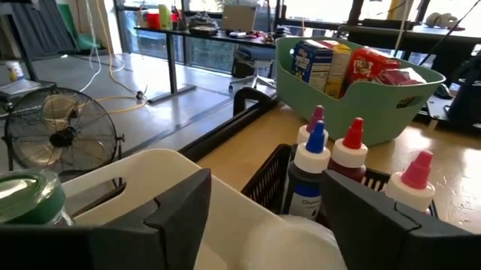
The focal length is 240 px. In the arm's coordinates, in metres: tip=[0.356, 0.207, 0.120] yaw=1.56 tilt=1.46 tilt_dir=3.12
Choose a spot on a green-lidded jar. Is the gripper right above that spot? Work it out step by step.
Green-lidded jar: pixel (27, 199)
Going straight down, the gripper lands: below the image
Error right in the image ~ -0.114 m
Error up in the image ~ 0.001 m
Image right, in the arm's axes = (cos(yaw), sin(yaw)) = (cos(1.56), sin(1.56)) = (0.011, 1.000)
Image up, in the arm's axes = (-sin(yaw), cos(yaw)) = (-1.000, 0.011)
Move = error right * image right + error up * image up = -0.114 * (0.011, 1.000) + 0.001 * (-1.000, 0.011) = (-0.002, -0.114) m
New position = tip + move = (0.356, 0.207) + (-0.002, -0.114) = (0.354, 0.093) m
Distance to move = sqrt((-0.002)**2 + (-0.114)**2) = 0.114 m
Lined up (within 0.02 m)? 0.114 >= 0.02, so no
